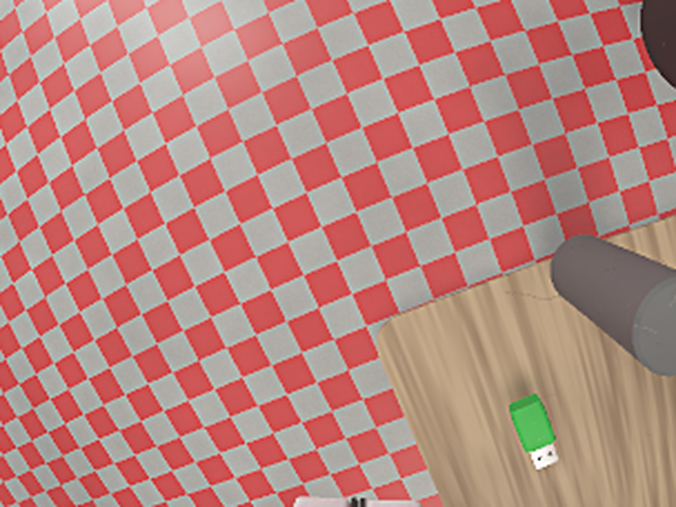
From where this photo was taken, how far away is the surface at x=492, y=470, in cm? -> 22.6
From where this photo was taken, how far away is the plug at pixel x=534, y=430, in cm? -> 21.1
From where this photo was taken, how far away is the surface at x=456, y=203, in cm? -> 21.1
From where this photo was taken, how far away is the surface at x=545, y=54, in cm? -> 19.7
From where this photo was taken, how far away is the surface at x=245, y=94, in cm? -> 21.2
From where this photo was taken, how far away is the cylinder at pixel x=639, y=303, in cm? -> 12.7
